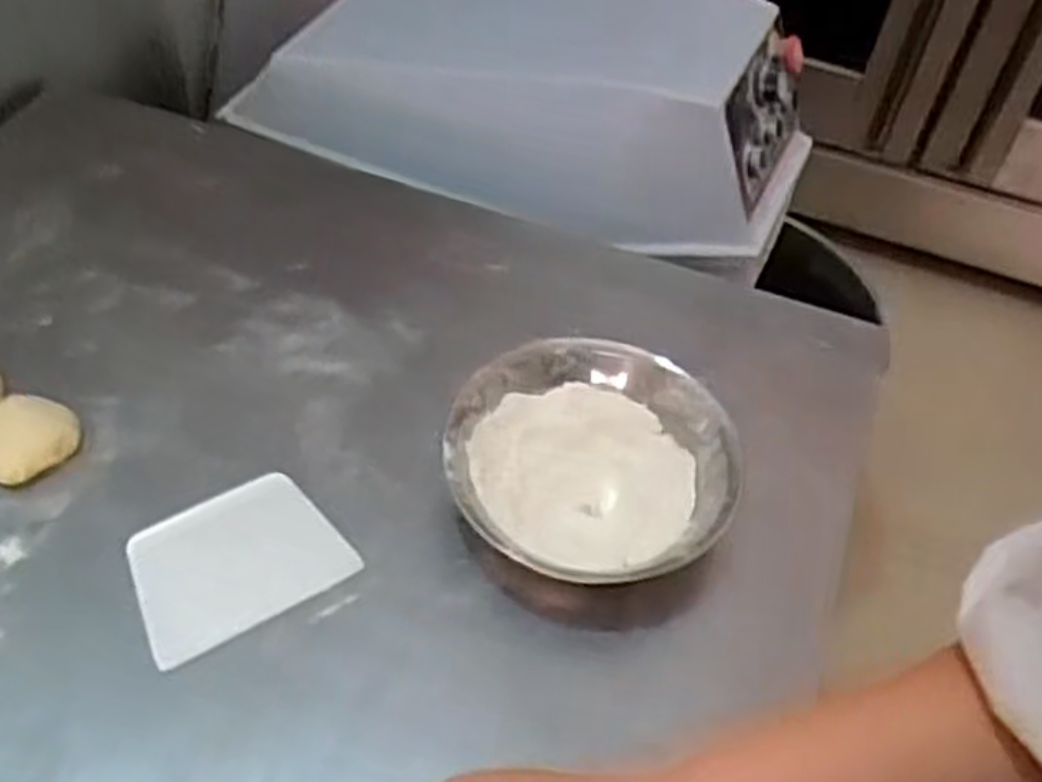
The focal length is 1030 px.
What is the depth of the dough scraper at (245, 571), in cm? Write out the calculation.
Edges: (152, 659), (358, 553)
True size ≈ 14.7 cm
Size in pixels = √((358 − 152)² + (659 − 553)²) = 232 px
Distance = focal length × true size / size in pixels = 1030 × 14.7 / 232 = 65.3 cm
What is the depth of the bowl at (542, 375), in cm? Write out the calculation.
Edges: (442, 460), (741, 460)
True size ≈ 19.7 cm
Size in pixels = 741 − 442 = 299 px
Distance = focal length × true size / size in pixels = 1030 × 19.7 / 299 = 67.9 cm
